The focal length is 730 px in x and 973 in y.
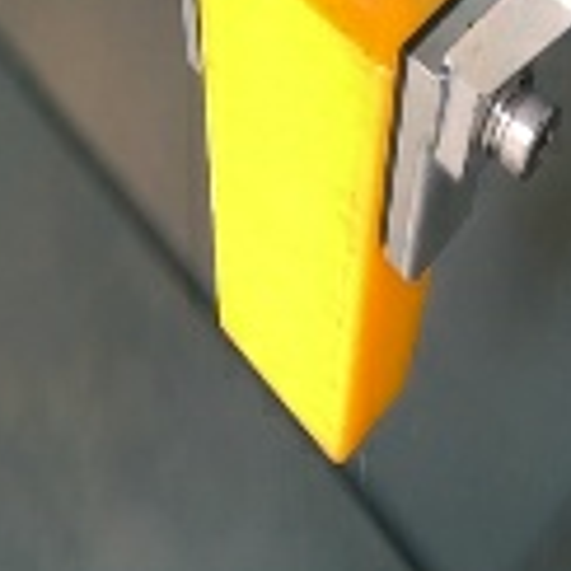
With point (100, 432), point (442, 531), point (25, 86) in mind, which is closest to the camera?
point (442, 531)

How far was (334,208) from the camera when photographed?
13.9 centimetres

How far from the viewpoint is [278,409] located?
1.395ft

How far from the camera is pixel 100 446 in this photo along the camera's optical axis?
1.372 ft

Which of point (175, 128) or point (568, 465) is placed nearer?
point (568, 465)

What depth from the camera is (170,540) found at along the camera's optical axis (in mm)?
399

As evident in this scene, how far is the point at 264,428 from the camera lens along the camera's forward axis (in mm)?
421

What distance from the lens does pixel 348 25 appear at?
0.116 m

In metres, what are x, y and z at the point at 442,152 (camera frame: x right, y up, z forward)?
(0.024, 0.016, 0.113)

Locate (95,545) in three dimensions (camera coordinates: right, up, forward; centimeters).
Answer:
(-10.3, -10.6, 39.9)

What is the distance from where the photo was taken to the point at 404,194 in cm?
12.4

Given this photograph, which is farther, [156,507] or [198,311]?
[198,311]

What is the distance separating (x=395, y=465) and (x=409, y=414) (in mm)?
24

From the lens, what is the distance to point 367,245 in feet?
0.457

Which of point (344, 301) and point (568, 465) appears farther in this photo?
point (568, 465)

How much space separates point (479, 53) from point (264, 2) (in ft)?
0.135

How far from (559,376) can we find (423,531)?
99 millimetres

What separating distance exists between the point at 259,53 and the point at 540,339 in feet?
0.862

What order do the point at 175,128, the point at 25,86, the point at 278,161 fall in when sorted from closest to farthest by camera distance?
the point at 278,161
the point at 175,128
the point at 25,86

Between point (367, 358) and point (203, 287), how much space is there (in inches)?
11.75

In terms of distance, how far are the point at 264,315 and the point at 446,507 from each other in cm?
23.9

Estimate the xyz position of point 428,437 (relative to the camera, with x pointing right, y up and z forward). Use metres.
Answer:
(0.076, -0.061, 0.392)

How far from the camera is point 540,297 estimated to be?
14.00 inches
